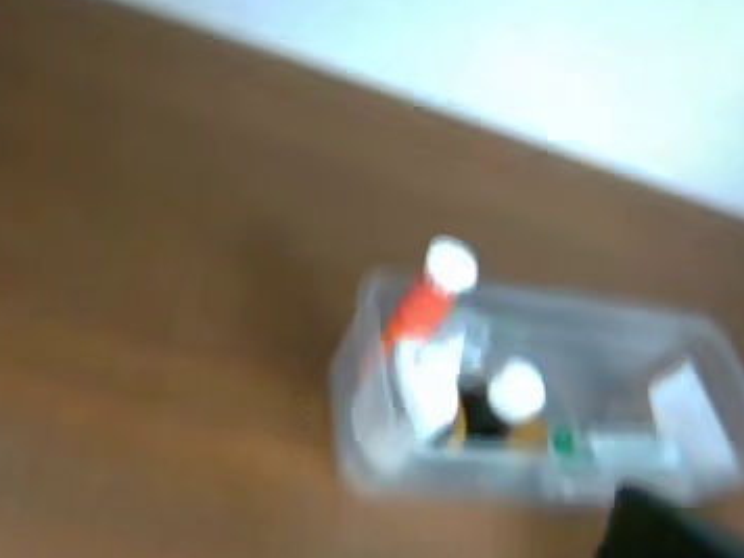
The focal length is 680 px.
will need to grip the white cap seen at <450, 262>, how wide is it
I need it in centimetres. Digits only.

3.5

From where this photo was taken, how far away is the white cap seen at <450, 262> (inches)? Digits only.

17.2

